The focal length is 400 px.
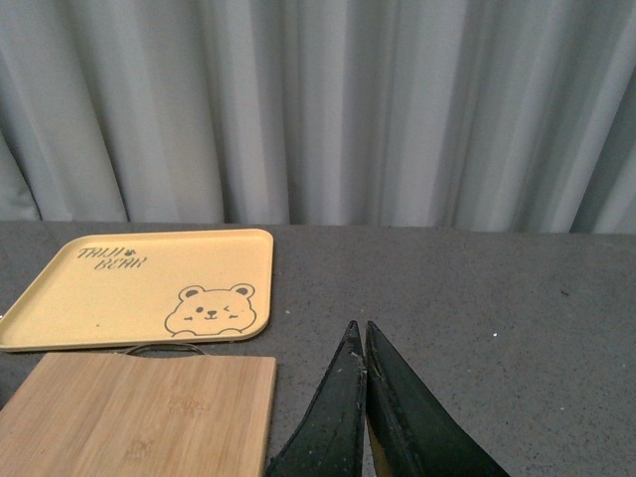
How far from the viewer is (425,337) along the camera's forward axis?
17.68 inches

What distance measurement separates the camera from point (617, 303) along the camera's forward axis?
50.0 centimetres

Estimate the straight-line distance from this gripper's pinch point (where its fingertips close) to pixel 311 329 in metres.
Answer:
0.370

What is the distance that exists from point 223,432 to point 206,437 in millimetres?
14

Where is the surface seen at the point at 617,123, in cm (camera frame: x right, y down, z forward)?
(44.4, -17.8, 58.1)

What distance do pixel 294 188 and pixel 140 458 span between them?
46.3 centimetres

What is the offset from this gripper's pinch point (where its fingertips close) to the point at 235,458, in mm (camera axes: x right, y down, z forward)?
(-73, 146, 208)

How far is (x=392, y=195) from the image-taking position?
0.665 metres

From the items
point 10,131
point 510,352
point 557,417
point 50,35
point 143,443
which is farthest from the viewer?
point 10,131

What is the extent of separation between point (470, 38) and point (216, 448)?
55.7cm

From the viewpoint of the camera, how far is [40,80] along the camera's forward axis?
0.523m

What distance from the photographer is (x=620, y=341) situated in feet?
1.459

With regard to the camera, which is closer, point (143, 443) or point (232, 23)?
point (143, 443)

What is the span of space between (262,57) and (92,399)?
1.486 feet

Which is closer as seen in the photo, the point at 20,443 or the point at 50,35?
the point at 20,443

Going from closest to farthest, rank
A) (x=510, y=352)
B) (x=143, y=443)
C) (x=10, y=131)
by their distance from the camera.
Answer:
1. (x=143, y=443)
2. (x=510, y=352)
3. (x=10, y=131)

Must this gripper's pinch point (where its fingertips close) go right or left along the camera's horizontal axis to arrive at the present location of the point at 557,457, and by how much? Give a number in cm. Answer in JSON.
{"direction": "right", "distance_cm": 19.5}

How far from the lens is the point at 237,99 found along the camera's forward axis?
57.0 cm

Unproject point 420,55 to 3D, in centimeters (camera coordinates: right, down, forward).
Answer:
(13.9, -25.6, 53.5)

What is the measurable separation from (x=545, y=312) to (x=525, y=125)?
27.1 cm

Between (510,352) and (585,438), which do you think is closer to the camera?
(585,438)

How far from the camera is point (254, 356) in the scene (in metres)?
0.426

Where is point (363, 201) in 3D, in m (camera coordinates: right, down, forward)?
(0.077, -0.072, 0.679)

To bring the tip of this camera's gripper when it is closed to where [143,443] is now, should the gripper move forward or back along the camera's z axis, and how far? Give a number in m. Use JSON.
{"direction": "forward", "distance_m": 0.223}

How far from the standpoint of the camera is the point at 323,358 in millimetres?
423

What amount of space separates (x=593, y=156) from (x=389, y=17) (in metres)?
0.364

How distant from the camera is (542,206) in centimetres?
65.4
